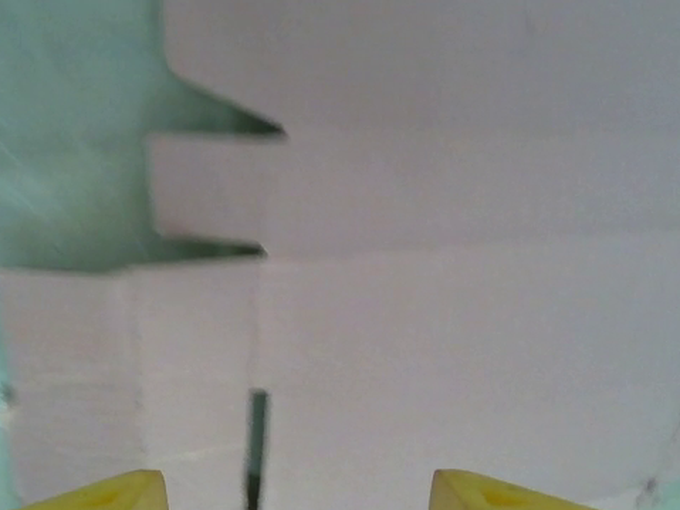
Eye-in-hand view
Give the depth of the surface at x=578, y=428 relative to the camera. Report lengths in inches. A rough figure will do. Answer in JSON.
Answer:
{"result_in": 10}
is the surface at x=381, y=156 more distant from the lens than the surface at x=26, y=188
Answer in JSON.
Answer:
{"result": true}
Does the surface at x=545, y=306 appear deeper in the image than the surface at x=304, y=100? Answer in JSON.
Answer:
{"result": true}
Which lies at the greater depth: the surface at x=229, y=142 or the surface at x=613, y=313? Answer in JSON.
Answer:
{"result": "surface at x=613, y=313"}
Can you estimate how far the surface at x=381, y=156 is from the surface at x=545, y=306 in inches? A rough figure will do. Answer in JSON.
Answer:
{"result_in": 4}
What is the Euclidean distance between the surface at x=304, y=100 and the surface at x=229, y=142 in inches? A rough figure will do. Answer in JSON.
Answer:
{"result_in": 1}
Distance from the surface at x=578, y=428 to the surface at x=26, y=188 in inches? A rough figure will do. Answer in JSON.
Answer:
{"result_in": 9}
